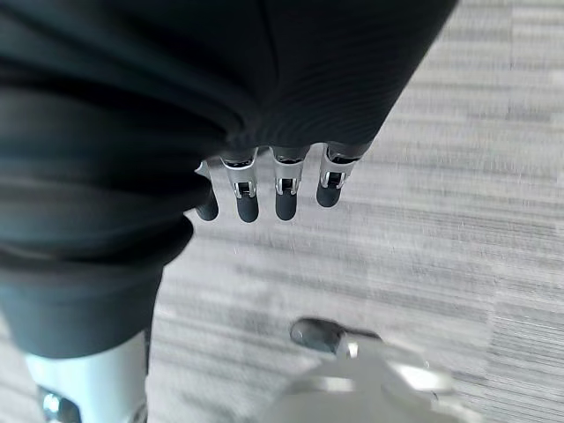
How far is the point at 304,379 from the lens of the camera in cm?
21.7

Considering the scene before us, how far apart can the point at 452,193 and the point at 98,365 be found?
2.163 ft

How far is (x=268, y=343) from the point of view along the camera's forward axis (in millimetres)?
599

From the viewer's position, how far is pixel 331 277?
586 mm

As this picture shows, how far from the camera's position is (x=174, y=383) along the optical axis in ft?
2.07

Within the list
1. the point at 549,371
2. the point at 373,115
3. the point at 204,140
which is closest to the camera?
the point at 204,140

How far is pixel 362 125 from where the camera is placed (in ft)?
0.33

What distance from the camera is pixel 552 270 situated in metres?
0.52

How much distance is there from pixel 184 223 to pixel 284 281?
1.790 ft

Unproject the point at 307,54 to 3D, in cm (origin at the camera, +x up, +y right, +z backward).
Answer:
(3.7, 0.9, -6.1)

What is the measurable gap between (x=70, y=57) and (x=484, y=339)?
2.284 feet

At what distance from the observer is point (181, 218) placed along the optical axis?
0.242 feet

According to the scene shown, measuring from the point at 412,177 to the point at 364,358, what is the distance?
45.6 centimetres

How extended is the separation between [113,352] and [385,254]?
58.1 cm

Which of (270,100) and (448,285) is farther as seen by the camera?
(448,285)

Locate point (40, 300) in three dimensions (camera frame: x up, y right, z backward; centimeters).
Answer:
(-1.4, -4.3, -5.2)

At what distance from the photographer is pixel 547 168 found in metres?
0.54

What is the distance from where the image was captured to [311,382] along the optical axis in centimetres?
21.4

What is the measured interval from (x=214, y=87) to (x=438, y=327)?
0.63 metres

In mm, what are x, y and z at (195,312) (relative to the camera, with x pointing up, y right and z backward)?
(-201, -169, -640)

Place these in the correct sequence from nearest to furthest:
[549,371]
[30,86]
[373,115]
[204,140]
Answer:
1. [30,86]
2. [204,140]
3. [373,115]
4. [549,371]

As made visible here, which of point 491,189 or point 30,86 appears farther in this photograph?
point 491,189

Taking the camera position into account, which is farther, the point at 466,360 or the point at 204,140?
the point at 466,360
